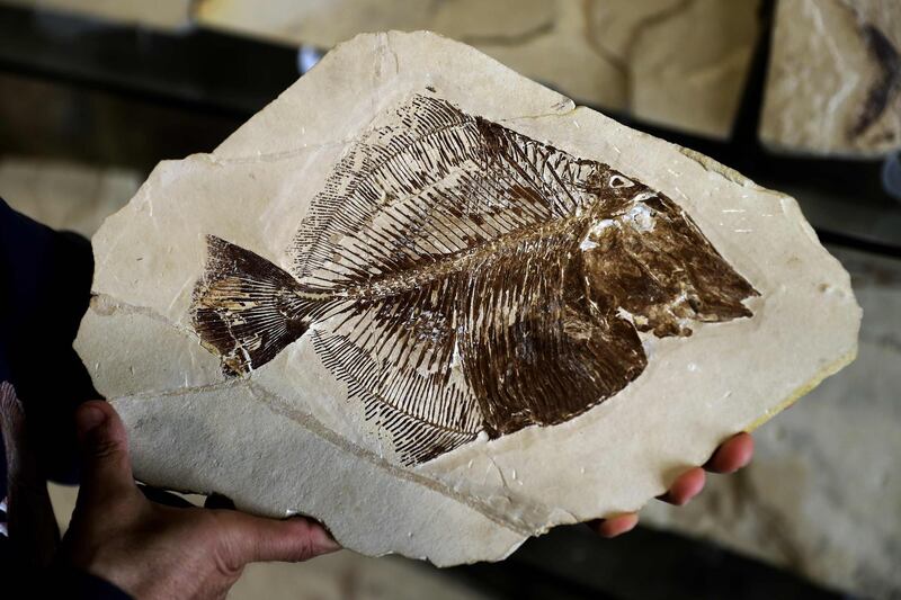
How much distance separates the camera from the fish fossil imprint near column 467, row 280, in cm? Roughly 48.8 cm.
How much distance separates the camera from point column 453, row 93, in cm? Roughly 50.2 cm.
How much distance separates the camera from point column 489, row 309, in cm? Roughly 48.6 cm.
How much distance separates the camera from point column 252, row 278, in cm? Roughly 49.3 cm.
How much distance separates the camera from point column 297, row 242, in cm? Roughly 49.6 cm.
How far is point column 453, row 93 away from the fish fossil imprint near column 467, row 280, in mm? Roughly 79 mm.
